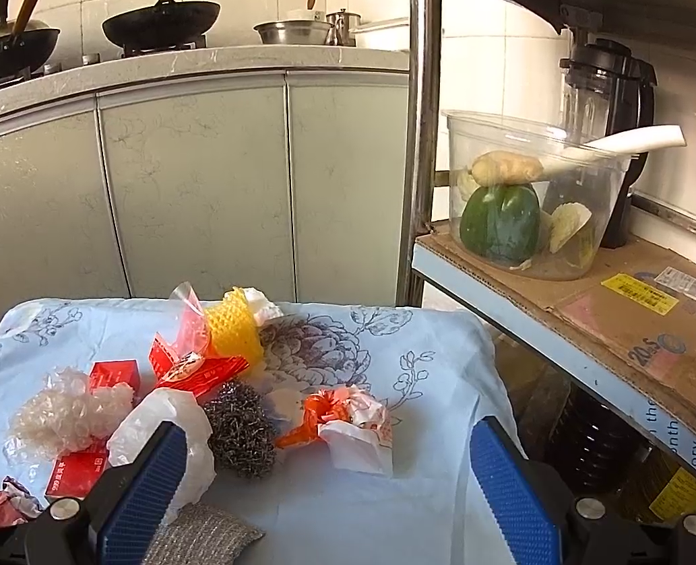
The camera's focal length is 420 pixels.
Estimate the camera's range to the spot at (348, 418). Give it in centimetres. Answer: 24.3 cm
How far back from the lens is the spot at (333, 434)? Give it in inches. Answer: 9.1 in
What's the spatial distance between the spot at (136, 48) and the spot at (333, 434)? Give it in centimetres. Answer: 102.5 cm
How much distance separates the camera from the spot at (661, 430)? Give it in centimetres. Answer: 26.1 cm
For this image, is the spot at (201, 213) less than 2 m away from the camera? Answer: yes
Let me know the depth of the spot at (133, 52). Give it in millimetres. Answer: 822 mm
